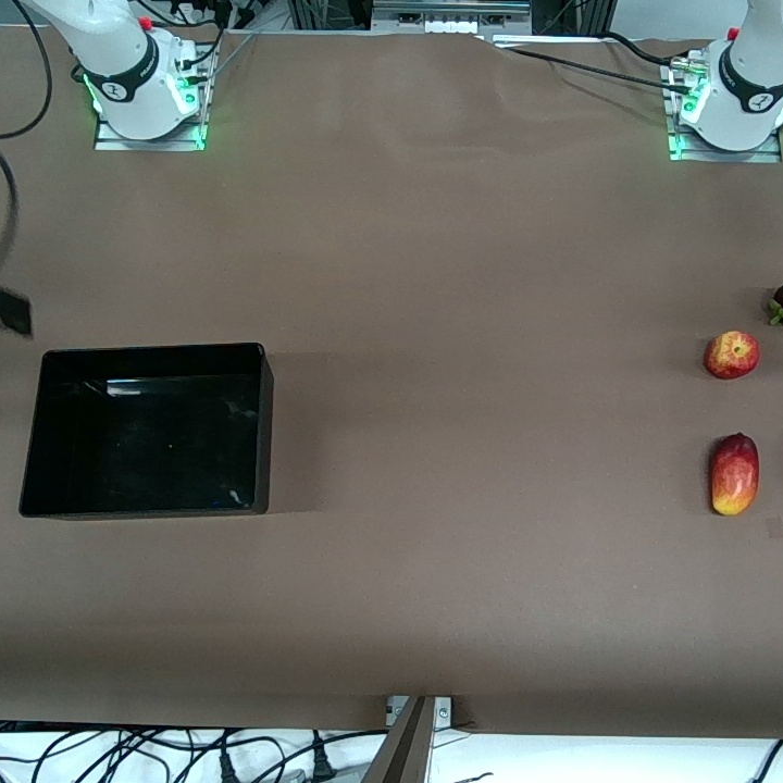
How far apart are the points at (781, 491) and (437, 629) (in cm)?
55.2
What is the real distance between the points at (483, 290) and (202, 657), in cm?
69.5
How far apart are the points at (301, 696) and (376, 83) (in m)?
1.030
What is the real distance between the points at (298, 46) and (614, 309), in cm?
77.1
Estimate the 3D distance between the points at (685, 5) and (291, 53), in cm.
152.6
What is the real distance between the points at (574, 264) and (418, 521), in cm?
49.9
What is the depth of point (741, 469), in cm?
101.4
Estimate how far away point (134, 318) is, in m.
1.153
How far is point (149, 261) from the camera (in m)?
1.187
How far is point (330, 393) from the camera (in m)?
1.111
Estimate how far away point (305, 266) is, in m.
1.185
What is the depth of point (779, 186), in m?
1.233
